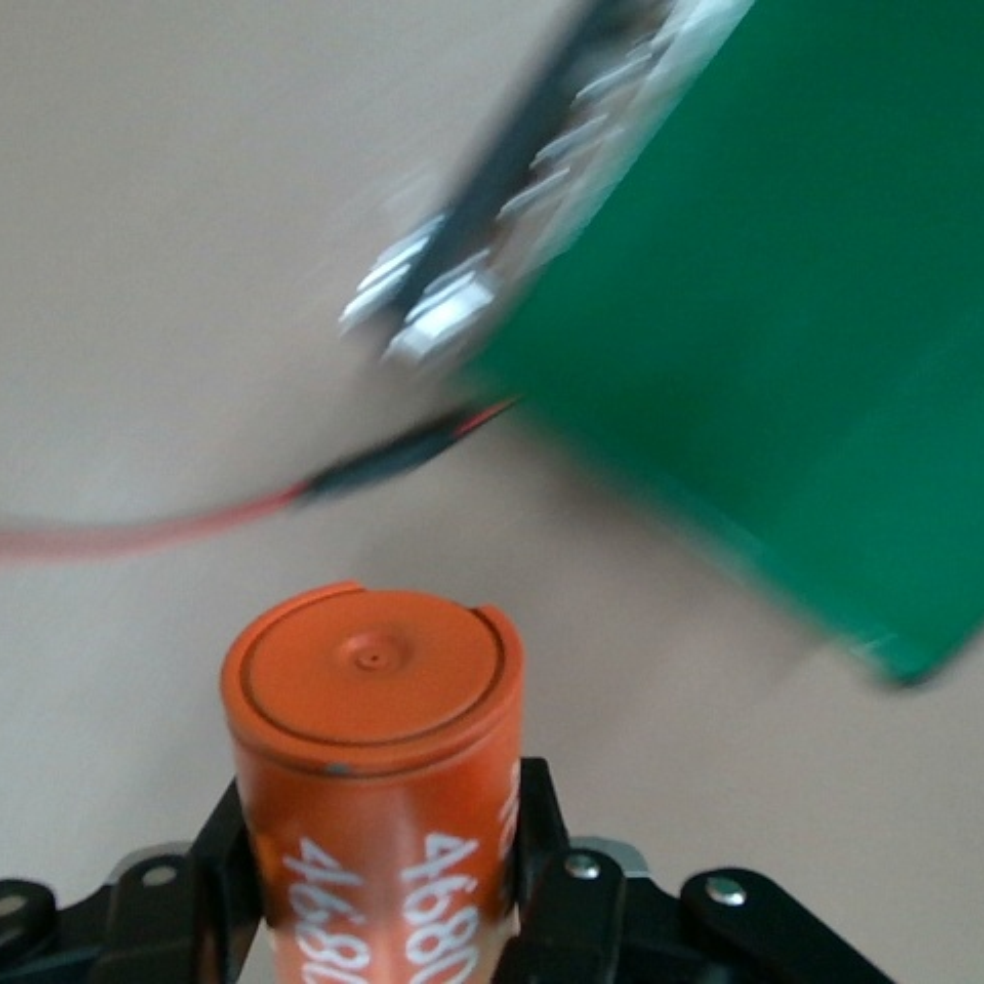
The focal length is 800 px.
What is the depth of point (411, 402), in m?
0.255
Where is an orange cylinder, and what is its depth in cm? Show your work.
Location: (372, 702)
Opposite edges: (238, 783), (517, 783)
Size in pixels = 517 − 238 = 279 px
Real size ≈ 4.1 cm
Depth = focal length × real size ÷ size in pixels = 800 × 4.1 ÷ 279 = 11.8 cm
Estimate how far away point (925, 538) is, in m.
0.196
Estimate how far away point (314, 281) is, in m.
0.243
